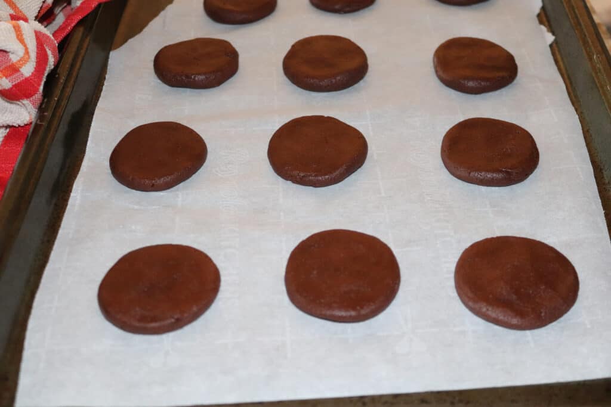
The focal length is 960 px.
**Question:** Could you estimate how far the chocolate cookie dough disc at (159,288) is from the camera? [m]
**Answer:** The camera is 0.497 meters from the chocolate cookie dough disc at (159,288).

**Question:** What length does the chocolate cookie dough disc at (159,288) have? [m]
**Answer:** My estimate is 0.063 meters.

